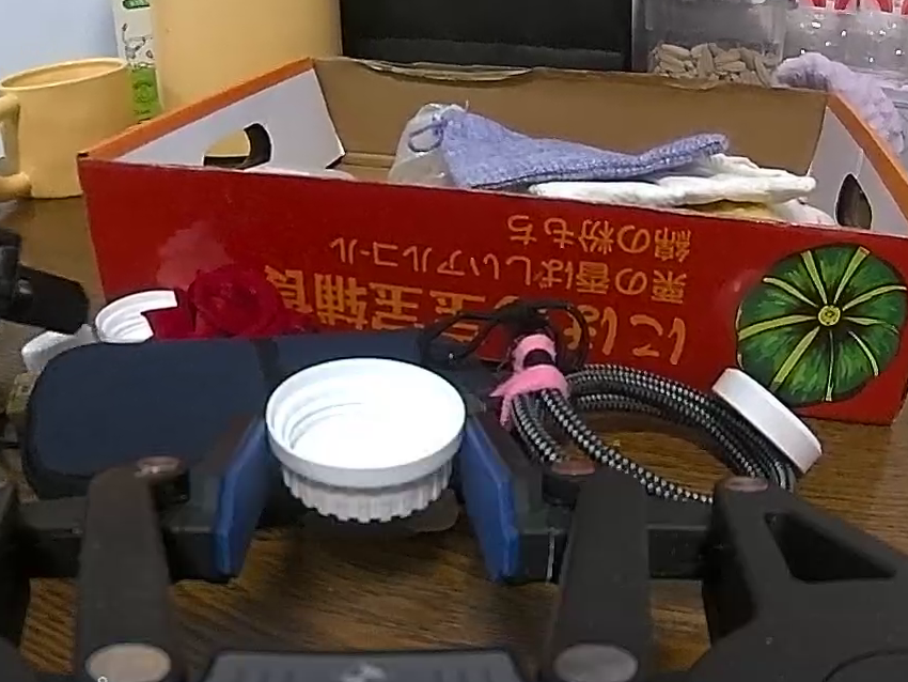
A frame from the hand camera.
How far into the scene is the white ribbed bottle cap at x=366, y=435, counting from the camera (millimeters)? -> Roughly 133 mm.
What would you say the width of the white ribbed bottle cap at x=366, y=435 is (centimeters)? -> Roughly 3.2 cm.
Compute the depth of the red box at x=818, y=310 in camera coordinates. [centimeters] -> Roughly 22.4 cm.
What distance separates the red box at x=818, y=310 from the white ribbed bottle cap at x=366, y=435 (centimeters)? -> Roughly 17.0 cm.
